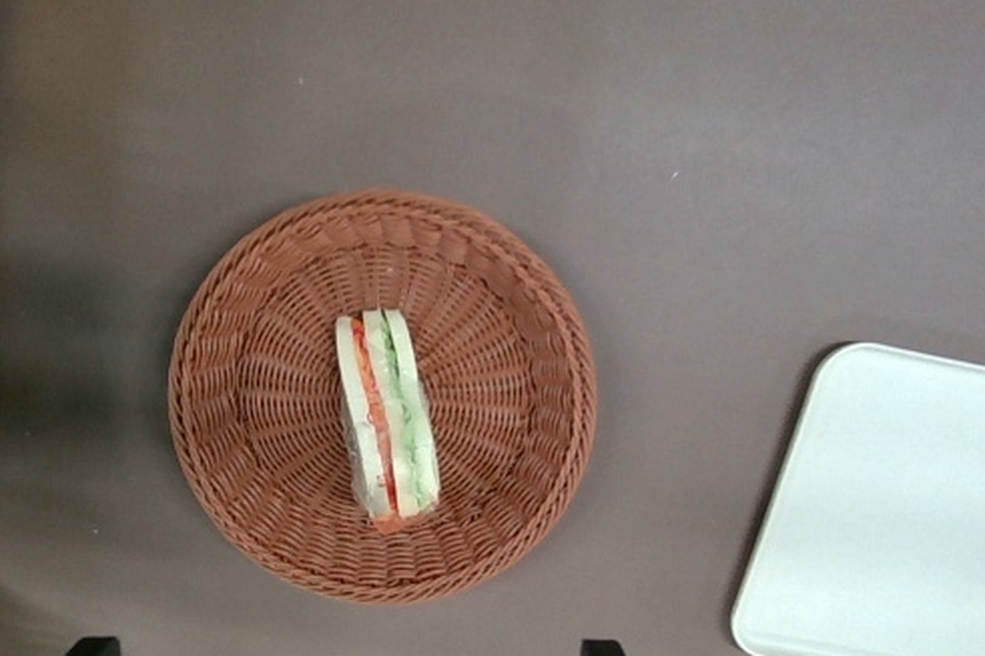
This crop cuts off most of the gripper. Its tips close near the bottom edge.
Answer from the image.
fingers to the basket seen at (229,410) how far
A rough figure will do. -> My estimate: 0.43 m.
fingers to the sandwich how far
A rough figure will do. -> My estimate: 0.34 m.
